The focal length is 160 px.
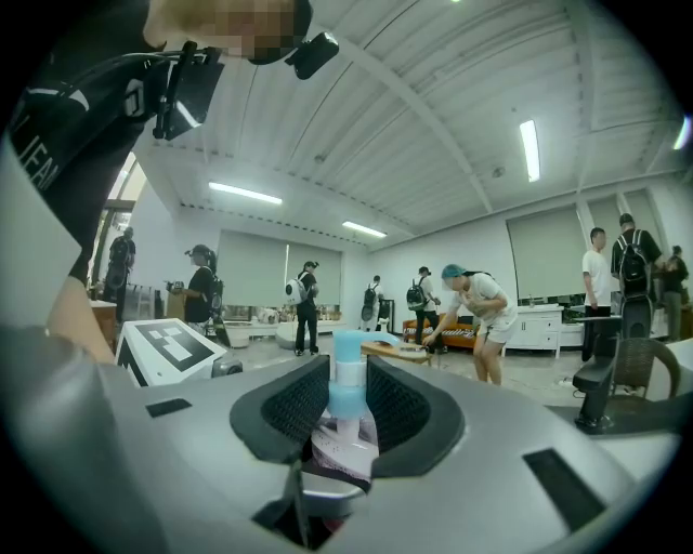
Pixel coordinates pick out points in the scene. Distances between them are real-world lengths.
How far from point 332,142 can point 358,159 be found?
0.436 metres

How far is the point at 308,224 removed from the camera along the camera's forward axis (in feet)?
12.994

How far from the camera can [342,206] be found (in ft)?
9.342

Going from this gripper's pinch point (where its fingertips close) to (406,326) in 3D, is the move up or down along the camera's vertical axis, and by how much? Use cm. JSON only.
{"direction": "down", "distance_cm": 105.4}

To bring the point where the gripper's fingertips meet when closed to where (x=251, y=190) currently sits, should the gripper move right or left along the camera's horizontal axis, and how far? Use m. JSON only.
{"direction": "left", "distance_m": 1.428}

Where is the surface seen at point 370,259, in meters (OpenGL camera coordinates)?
(0.733, 0.578, -5.289)

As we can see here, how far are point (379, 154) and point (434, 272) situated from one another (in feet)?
9.342

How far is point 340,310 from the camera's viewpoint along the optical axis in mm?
4749

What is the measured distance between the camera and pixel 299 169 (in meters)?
2.102

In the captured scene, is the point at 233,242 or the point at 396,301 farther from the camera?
the point at 396,301

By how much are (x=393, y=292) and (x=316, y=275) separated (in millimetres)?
2210

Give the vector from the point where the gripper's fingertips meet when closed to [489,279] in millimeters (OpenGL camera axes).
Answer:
(1152, 29, -974)

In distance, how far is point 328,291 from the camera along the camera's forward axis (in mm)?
4685

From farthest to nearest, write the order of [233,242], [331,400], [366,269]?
1. [366,269]
2. [233,242]
3. [331,400]

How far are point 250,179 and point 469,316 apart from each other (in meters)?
4.578

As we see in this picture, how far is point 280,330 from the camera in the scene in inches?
127.71

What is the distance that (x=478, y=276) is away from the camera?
1.146 meters

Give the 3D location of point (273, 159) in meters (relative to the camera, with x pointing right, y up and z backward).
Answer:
(-1.041, 1.629, -1.865)

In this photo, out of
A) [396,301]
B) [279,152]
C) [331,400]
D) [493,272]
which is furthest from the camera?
[396,301]

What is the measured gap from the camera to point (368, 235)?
179.40 inches

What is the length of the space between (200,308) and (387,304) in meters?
4.012

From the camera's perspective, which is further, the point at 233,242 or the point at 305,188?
the point at 233,242

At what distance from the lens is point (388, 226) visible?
12.555ft

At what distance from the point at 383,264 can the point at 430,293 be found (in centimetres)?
232.4

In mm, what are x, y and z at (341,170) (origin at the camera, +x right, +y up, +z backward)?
(-101, 1571, -2160)

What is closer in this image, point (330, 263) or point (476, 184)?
point (476, 184)

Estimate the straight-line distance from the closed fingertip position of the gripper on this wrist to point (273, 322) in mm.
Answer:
4129
